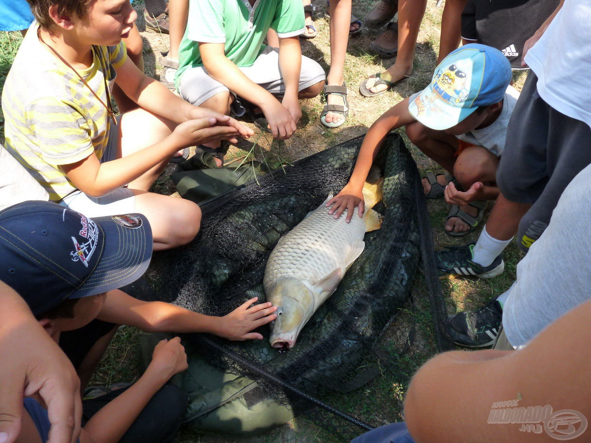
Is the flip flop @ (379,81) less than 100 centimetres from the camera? No
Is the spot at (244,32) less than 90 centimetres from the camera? No
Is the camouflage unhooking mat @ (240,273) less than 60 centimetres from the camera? No
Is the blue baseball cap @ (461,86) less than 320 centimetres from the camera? Yes
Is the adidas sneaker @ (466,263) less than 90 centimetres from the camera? No
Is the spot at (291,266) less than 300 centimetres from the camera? Yes
